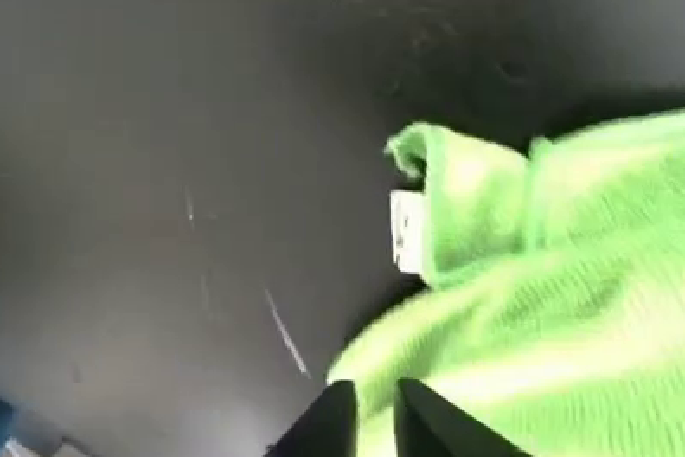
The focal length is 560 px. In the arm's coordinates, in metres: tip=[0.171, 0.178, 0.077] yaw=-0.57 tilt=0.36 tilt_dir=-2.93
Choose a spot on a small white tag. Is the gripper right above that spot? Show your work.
Small white tag: at (407, 201)
Spot straight below the gripper: (413, 250)
Offset right in the image ~ -0.004 m
Offset up in the image ~ 0.008 m
Image right, in the arm's axes = (cos(yaw), sin(yaw)) = (cos(-0.57), sin(-0.57)) = (0.842, -0.540)
Image up, in the arm's axes = (-sin(yaw), cos(yaw)) = (0.540, 0.842)
Move = offset right * image right + offset up * image up = -0.004 * (0.842, -0.540) + 0.008 * (0.540, 0.842) = (0.001, 0.009) m
New position = tip + move = (0.171, 0.178) + (0.001, 0.009) = (0.172, 0.187) m
Distance to move = sqrt(0.001**2 + 0.009**2) = 0.009 m
Lined up (within 0.02 m)? 0.009 < 0.02, so yes
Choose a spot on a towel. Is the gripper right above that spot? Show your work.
Towel: at (637, 321)
Spot straight below the gripper: (413, 250)
Offset right in the image ~ 0.053 m
Offset up in the image ~ 0.004 m
Image right, in the arm's axes = (cos(yaw), sin(yaw)) = (cos(-0.57), sin(-0.57)) = (0.842, -0.540)
Image up, in the arm's axes = (-sin(yaw), cos(yaw)) = (0.540, 0.842)
Move = offset right * image right + offset up * image up = 0.053 * (0.842, -0.540) + 0.004 * (0.540, 0.842) = (0.047, -0.025) m
New position = tip + move = (0.171, 0.178) + (0.047, -0.025) = (0.218, 0.153) m
Distance to move = sqrt(0.047**2 + (-0.025)**2) = 0.053 m
Lined up (within 0.02 m)? 0.053 >= 0.02, so no
